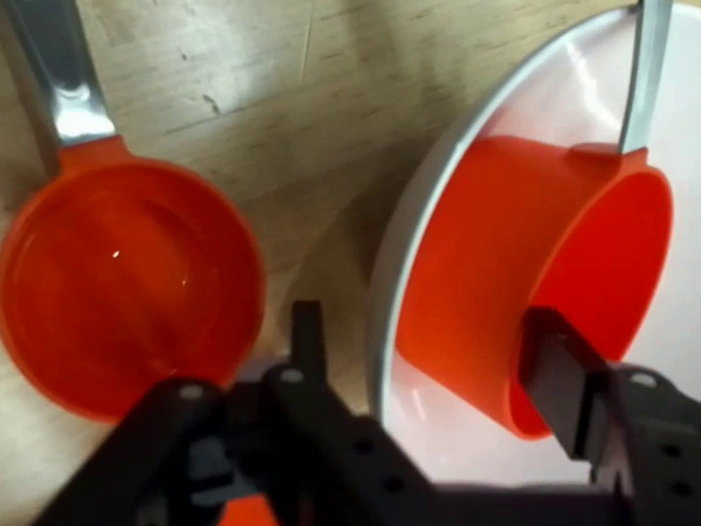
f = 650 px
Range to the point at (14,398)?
174 millimeters

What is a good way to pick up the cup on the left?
Grip it by its handle.

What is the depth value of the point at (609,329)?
226 millimeters

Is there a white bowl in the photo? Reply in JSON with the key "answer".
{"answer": "yes"}

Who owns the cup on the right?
Can't tell from the photo.

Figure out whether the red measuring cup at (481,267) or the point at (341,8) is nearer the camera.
the red measuring cup at (481,267)

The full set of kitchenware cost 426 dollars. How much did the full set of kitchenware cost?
426 dollars

